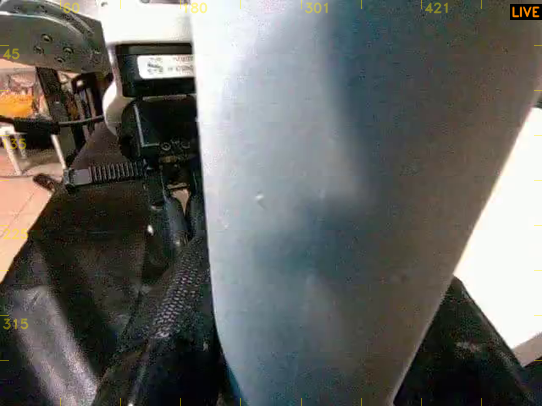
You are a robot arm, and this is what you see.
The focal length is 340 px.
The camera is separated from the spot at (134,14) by 17.8 centimetres.
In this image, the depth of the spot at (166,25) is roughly 18.2 centimetres.
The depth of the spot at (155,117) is 20.4 centimetres.
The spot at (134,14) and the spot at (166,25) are 1.7 centimetres apart.
